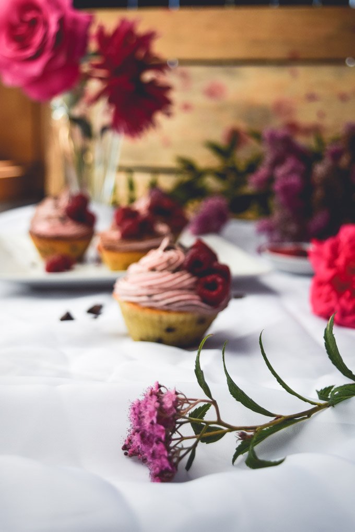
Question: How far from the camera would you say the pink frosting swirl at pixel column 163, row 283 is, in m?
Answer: 0.546 metres

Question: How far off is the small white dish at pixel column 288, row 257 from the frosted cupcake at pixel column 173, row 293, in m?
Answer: 0.210 metres

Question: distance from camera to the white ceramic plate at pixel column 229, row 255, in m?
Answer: 0.740 metres

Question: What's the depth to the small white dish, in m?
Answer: 0.729 metres

